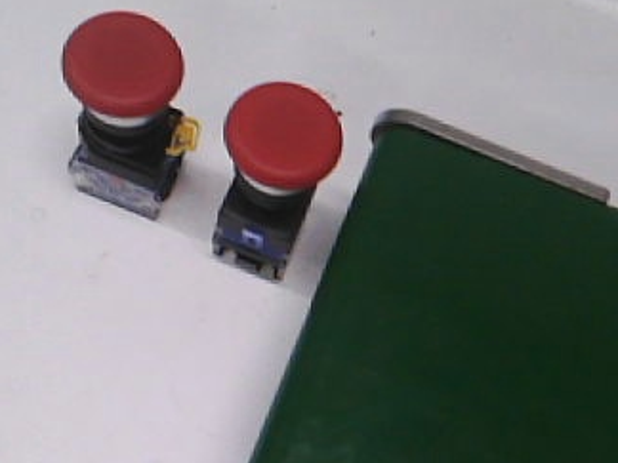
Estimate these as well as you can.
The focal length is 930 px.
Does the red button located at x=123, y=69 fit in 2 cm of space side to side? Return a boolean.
False
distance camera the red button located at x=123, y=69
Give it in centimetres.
The red button located at x=123, y=69 sits about 30 cm away.
